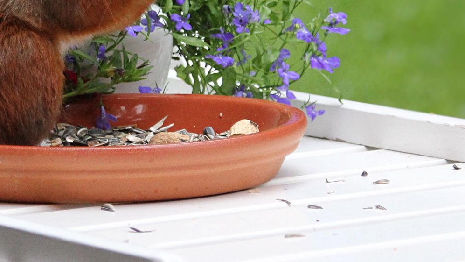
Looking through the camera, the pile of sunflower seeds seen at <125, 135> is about 1.175 meters away.
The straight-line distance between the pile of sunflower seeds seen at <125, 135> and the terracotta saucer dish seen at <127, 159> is 0.118 meters.
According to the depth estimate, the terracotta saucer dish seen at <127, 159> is 1.058 meters from the camera.
